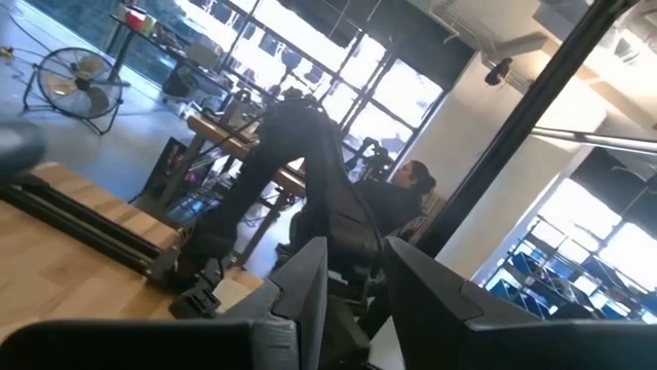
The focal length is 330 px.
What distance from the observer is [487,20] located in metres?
3.79

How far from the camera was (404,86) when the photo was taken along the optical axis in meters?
4.59

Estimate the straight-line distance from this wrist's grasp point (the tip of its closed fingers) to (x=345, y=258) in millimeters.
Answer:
217

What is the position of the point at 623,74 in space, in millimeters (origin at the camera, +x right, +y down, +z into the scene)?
(2721, -1054, 3052)

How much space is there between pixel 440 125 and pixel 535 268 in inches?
87.60

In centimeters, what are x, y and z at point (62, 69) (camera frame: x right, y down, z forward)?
(-218.0, -96.4, 266.8)

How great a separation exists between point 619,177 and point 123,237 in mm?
5660

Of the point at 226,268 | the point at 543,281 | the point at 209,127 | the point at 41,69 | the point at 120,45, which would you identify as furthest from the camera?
the point at 543,281

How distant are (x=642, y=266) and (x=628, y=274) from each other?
184 mm

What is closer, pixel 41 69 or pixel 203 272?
pixel 203 272

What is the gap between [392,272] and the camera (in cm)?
9.3

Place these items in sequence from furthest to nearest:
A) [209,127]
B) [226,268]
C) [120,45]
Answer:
[120,45] → [209,127] → [226,268]

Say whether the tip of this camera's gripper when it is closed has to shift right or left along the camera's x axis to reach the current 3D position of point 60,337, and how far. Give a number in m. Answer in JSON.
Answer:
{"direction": "left", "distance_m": 0.038}

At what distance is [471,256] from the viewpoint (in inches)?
173.04

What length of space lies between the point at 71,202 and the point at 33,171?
4.89 inches

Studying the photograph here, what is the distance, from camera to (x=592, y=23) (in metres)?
0.52

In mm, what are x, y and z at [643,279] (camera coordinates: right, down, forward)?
(4034, 1171, 4247)

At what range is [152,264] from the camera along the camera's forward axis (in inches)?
24.81

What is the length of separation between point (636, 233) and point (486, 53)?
303.6 cm

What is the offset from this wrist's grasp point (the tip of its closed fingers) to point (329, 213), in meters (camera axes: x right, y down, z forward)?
(-0.012, 0.006, 0.221)

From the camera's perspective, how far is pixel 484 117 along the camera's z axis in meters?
4.51

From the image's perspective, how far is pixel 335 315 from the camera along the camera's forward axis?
0.952ft

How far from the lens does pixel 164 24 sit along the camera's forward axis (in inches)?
153.56

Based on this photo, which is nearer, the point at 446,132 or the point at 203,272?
the point at 203,272

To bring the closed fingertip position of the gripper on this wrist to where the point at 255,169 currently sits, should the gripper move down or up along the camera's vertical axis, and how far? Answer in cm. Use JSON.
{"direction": "up", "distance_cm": 5.0}

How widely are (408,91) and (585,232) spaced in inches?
118.63

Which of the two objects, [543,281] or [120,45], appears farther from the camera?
[543,281]
